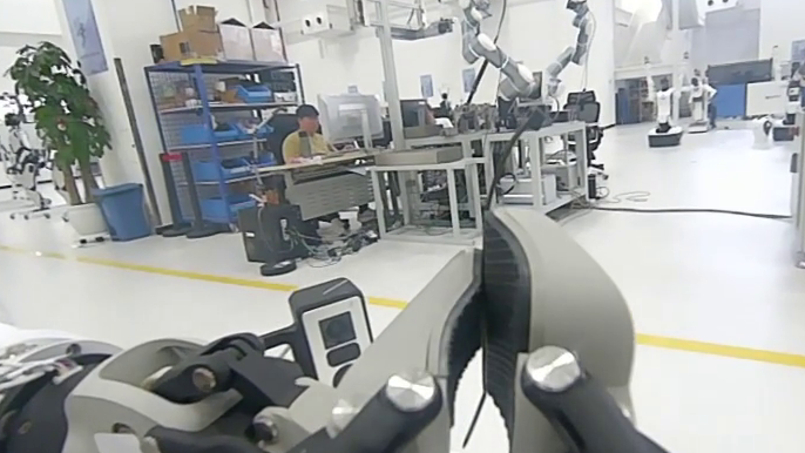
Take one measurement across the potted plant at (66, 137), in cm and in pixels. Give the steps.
True size ≈ 47.1 cm
Edge pixels: (46, 146), (103, 123)
Apparent size = √((103 − 46)² + (146 − 123)²) = 61 px
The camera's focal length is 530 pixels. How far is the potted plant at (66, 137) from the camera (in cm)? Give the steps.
Depth = focal length × true size / apparent size = 530 × 47.1 / 61 = 409.2 cm
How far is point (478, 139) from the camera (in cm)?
396.3
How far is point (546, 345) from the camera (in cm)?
10.0
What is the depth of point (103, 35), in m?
3.890
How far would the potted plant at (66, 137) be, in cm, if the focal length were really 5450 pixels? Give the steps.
Depth = focal length × true size / apparent size = 5450 × 47.1 / 61 = 4208.1 cm
